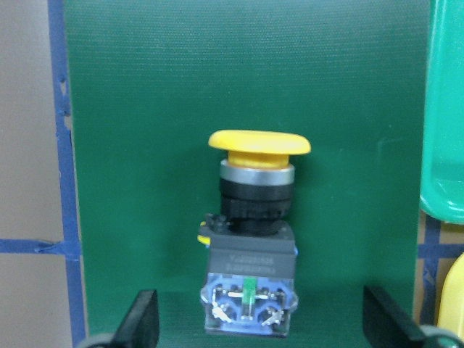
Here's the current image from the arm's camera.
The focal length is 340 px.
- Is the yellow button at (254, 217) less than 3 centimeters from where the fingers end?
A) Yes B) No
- B
